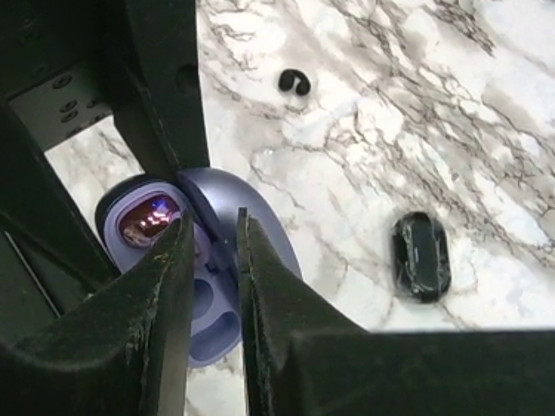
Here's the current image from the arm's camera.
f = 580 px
> Tell me the distance from the viewpoint to the surface at (514, 231).
Roughly 46.7 cm
> What's the length of the vector from the surface at (218, 237) to the surface at (432, 375)?
Roughly 13.3 cm
> From this vantage point, how far off is the surface at (234, 96)?
Roughly 46.4 cm
